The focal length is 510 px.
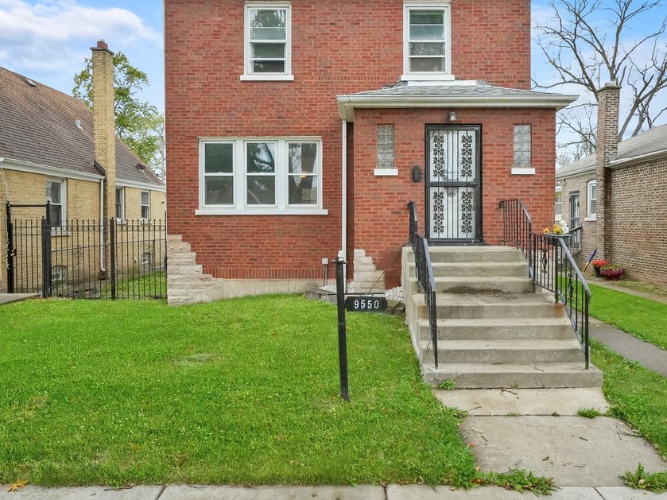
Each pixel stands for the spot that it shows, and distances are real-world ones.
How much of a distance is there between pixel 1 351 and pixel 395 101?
7.31m

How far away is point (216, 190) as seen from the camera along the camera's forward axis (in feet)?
37.1

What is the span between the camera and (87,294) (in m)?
12.5

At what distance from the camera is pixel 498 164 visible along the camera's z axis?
9.48m

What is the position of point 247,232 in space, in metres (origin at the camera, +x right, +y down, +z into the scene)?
(-1.86, -0.42, 11.22)

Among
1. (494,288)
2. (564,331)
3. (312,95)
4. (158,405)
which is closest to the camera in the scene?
(158,405)

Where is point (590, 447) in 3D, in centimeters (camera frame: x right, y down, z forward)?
(212, 161, 414)

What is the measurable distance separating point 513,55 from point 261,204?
6.43 metres

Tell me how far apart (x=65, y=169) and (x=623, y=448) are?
607 inches

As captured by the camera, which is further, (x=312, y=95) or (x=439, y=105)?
(x=312, y=95)

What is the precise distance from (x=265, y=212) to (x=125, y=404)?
21.7ft

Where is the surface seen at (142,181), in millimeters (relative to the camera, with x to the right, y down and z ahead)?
(-7609, -2806, 20622)

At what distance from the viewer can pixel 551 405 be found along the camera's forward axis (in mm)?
5016

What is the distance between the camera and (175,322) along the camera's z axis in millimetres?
8851

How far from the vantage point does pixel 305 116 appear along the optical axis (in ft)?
36.1

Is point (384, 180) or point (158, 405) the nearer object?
point (158, 405)

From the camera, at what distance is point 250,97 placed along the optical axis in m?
11.1

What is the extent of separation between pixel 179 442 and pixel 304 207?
7.43 meters

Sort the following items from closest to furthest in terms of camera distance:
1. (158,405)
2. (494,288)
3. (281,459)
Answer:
(281,459)
(158,405)
(494,288)

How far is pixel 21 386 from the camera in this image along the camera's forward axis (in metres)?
5.59

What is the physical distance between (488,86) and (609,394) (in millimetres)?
7151

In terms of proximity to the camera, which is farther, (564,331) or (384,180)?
(384,180)

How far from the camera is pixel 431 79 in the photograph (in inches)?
423
